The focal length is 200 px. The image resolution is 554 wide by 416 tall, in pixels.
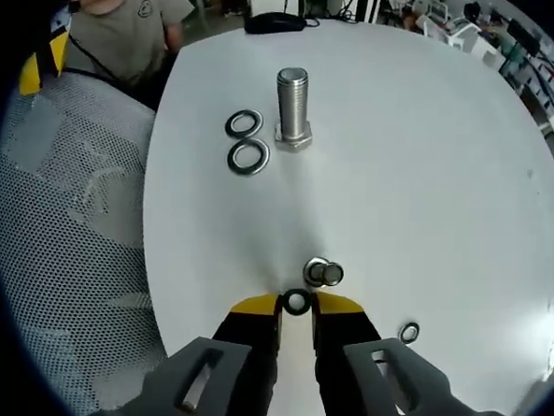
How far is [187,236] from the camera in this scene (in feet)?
0.475

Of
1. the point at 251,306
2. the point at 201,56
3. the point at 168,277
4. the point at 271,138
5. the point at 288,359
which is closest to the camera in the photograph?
the point at 251,306

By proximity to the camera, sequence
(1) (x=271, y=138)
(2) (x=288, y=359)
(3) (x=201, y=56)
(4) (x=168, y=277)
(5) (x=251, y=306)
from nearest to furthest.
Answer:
1. (5) (x=251, y=306)
2. (2) (x=288, y=359)
3. (4) (x=168, y=277)
4. (1) (x=271, y=138)
5. (3) (x=201, y=56)

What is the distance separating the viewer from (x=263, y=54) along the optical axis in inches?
8.65

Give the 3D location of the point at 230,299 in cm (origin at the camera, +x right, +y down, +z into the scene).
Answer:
(-3.4, 6.5, 12.7)

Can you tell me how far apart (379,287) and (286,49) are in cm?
31.5

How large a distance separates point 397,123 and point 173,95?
0.278 metres

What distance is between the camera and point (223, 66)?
21.9cm

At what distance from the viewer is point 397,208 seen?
0.445ft

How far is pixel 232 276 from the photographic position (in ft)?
0.434

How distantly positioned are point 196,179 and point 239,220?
0.056 m

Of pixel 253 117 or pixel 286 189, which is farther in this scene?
pixel 253 117

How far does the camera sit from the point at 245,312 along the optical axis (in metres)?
0.082

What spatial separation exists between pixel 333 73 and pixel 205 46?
0.254 meters

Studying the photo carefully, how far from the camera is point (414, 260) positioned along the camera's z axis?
0.398 feet

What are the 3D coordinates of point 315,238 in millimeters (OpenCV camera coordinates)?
(27, 22, 135)

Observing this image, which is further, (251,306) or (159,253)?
(159,253)

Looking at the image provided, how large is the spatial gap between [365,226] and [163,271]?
0.534 ft

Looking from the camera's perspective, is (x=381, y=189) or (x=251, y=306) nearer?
(x=251, y=306)

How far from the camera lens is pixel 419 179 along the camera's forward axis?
14.1 centimetres

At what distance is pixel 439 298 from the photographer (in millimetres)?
107

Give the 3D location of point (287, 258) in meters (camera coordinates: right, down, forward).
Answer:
(0.007, 0.035, 0.133)

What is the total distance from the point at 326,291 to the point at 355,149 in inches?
4.62
